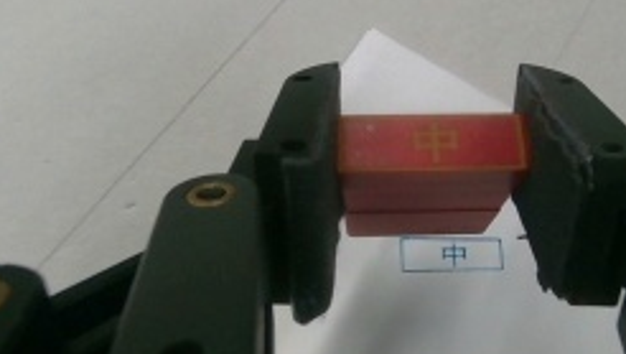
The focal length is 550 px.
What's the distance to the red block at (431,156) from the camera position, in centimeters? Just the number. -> 10.0
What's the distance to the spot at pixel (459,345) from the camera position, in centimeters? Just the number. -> 14.9
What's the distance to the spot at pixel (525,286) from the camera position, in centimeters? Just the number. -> 15.3
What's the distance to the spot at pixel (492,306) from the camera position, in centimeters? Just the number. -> 15.2
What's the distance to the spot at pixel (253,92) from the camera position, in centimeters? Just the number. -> 18.2
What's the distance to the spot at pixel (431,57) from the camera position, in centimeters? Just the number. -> 18.4
